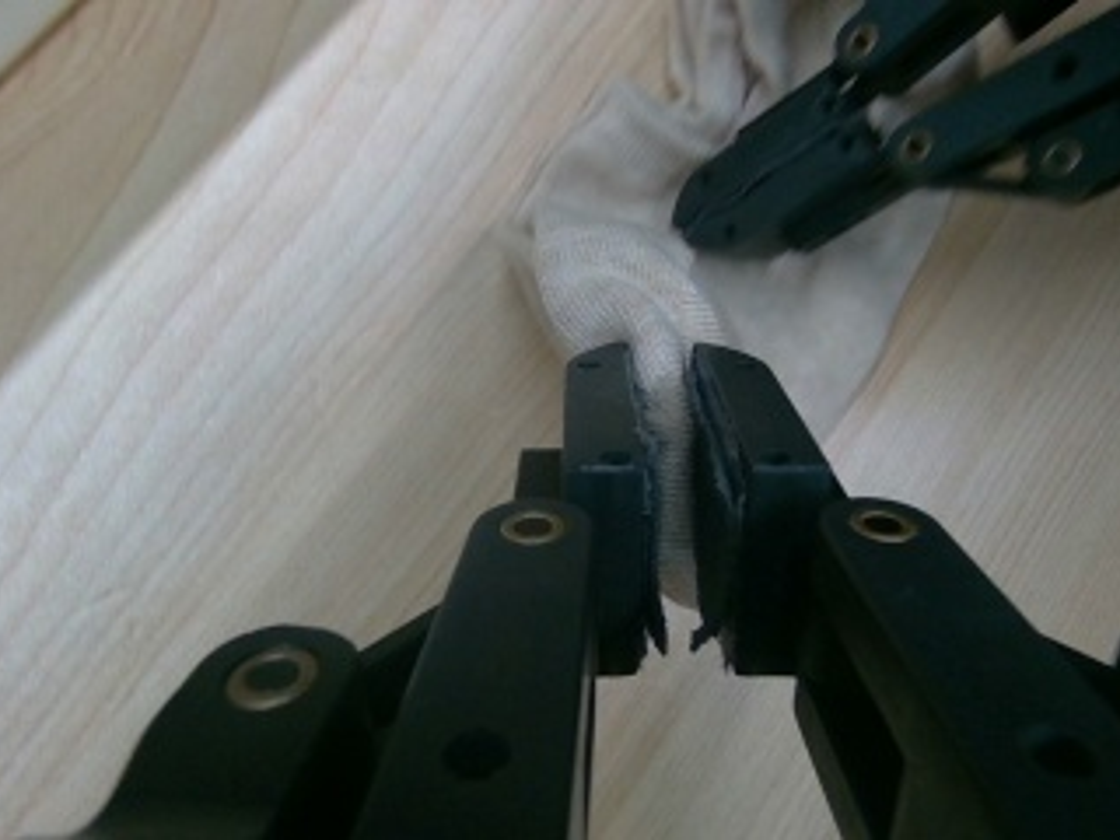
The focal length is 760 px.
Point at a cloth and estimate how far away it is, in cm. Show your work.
Location: (799, 306)
Endpoints: (565, 144), (859, 377)
Apparent size = √((859 − 565)² + (377 − 144)²) = 375 px
True size ≈ 8.5 cm
Distance = focal length × true size ÷ apparent size = 760 × 8.5 ÷ 375 = 17.2 cm
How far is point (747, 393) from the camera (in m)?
0.10
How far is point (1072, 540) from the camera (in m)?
0.18
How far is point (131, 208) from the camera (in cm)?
15.7
